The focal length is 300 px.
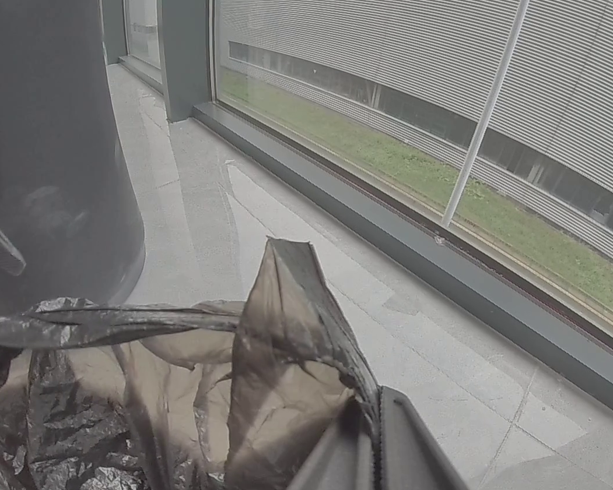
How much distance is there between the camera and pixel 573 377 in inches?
12.39

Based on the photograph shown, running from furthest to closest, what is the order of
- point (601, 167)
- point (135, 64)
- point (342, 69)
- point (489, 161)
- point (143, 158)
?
point (135, 64)
point (143, 158)
point (342, 69)
point (489, 161)
point (601, 167)

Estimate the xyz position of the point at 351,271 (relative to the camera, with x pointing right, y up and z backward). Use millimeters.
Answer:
(72, -43, -492)

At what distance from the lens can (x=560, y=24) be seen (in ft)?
0.75

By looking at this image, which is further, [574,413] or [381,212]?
[381,212]

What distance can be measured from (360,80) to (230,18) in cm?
51.7

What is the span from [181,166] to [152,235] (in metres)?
0.25

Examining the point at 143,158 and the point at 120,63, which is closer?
the point at 143,158

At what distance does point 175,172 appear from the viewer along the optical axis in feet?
2.31

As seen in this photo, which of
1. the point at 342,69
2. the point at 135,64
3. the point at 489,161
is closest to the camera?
the point at 489,161

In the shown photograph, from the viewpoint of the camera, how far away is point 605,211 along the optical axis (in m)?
0.27

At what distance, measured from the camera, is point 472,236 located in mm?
458

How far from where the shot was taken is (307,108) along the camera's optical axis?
64.9cm

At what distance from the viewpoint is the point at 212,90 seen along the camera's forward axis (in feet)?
3.07

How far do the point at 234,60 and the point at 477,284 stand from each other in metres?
0.85

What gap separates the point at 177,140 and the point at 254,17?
15.56 inches

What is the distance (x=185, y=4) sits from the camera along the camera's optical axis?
0.72 meters

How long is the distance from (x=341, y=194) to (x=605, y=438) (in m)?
0.61

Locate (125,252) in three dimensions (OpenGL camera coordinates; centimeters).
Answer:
(-25.7, -1.2, -40.9)

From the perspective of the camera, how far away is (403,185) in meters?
0.53

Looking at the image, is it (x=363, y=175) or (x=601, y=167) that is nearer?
(x=601, y=167)

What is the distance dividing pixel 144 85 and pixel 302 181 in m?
1.15

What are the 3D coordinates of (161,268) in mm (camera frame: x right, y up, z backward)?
(-239, -40, -489)
